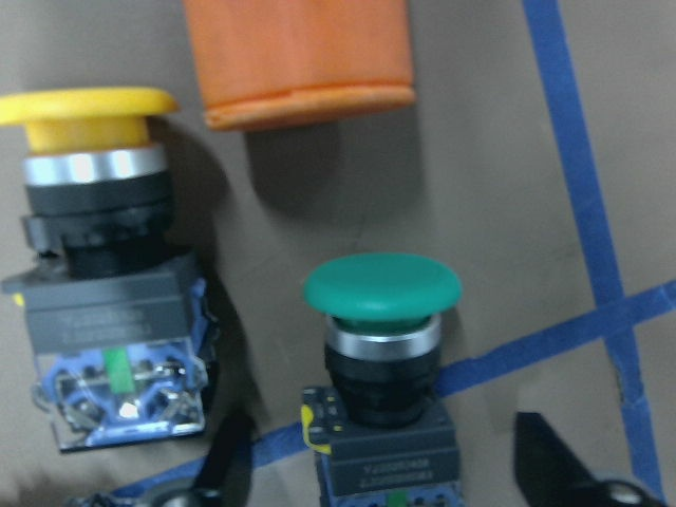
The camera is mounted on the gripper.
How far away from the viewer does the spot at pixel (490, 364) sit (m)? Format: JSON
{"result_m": 0.153}
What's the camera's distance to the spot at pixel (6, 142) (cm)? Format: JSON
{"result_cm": 12.3}
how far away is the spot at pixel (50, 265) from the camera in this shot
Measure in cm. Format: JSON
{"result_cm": 11.0}
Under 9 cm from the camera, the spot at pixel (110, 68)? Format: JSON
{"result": false}
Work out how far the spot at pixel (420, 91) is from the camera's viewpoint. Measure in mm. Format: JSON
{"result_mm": 134}
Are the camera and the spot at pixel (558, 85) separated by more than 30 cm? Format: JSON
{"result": false}
